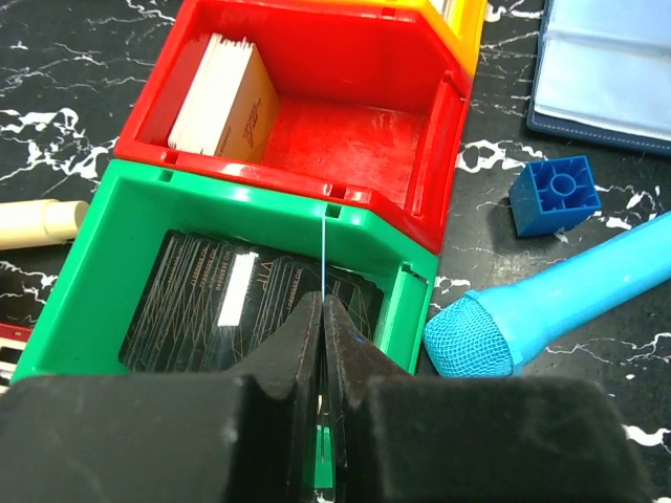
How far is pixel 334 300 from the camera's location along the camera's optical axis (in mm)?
134

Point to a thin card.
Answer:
(324, 246)

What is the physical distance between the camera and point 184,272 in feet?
0.84

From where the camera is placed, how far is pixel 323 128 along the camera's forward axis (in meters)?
0.30

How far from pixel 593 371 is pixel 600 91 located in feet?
0.60

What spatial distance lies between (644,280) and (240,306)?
223 millimetres

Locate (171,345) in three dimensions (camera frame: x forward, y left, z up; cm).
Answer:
(24.4, 9.3, -5.4)

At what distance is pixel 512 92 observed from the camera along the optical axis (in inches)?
11.49

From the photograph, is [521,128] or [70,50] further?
[70,50]

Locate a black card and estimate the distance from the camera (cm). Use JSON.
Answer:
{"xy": [210, 293], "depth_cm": 25.0}

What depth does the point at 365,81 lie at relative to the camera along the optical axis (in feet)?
0.90

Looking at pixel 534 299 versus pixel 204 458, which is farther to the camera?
pixel 534 299

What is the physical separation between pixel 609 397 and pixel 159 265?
277 mm

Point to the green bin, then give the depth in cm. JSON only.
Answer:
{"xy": [262, 199], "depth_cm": 20.1}

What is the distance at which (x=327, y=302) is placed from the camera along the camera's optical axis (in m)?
0.13

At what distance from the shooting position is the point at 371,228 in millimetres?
195

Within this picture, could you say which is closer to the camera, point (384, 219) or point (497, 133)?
point (384, 219)

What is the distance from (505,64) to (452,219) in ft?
0.43

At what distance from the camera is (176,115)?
243mm

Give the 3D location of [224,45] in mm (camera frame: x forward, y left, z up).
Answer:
(258, 65, 132)
